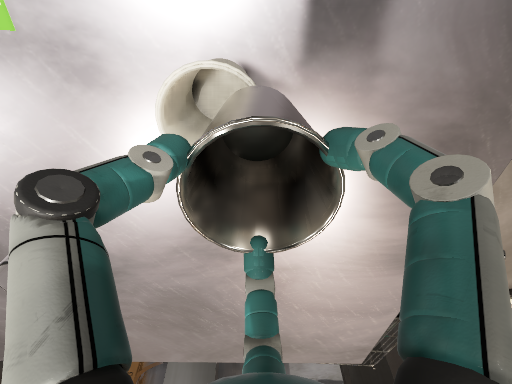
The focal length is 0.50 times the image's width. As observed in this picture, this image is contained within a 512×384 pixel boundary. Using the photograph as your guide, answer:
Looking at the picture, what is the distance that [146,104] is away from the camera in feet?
0.955

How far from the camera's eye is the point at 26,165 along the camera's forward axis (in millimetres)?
333

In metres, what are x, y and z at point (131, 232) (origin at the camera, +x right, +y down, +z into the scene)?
(-0.192, 0.062, 0.406)

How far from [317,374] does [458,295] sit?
3.712 meters

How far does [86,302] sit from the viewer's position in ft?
0.170

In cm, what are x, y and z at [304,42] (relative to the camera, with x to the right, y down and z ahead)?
(4.8, -14.7, 25.9)

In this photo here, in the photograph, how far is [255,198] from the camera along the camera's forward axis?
183 millimetres

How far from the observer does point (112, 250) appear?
42.9 cm

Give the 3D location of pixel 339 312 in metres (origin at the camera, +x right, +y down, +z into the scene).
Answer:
(0.176, 0.254, 0.555)

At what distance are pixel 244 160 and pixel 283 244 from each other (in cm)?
8.8

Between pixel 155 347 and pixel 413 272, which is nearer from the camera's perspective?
pixel 413 272

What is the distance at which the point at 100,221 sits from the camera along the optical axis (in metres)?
0.077

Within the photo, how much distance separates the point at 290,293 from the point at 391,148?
473 millimetres

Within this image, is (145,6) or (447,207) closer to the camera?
(447,207)

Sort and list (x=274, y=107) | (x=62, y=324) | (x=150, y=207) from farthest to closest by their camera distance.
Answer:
(x=150, y=207), (x=274, y=107), (x=62, y=324)

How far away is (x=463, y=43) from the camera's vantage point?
262 millimetres

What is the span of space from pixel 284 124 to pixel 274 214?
0.076 metres

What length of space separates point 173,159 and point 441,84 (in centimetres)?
31.2

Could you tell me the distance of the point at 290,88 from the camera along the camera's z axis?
0.284m

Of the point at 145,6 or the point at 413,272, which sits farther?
the point at 145,6

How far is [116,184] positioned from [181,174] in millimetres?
42

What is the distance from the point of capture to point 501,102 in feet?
0.977

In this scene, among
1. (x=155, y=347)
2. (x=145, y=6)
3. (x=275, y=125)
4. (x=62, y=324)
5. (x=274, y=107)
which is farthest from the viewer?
(x=155, y=347)
